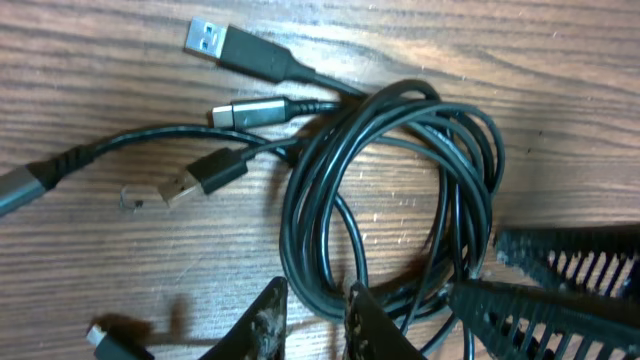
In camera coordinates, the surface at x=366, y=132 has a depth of 0.128 meters.
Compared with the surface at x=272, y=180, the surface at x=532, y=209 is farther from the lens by 0.049 meters.
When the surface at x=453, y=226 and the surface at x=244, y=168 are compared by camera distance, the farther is the surface at x=453, y=226.
